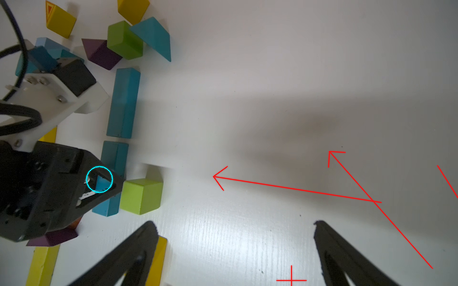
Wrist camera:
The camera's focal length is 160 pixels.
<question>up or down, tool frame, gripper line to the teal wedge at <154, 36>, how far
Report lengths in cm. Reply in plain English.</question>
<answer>Approximately 10.7 cm up.</answer>
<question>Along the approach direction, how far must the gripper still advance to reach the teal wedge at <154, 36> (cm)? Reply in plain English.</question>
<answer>Something like 16.5 cm.</answer>
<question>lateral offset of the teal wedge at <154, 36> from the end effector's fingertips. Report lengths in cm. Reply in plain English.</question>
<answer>9.4 cm to the left, more or less.</answer>
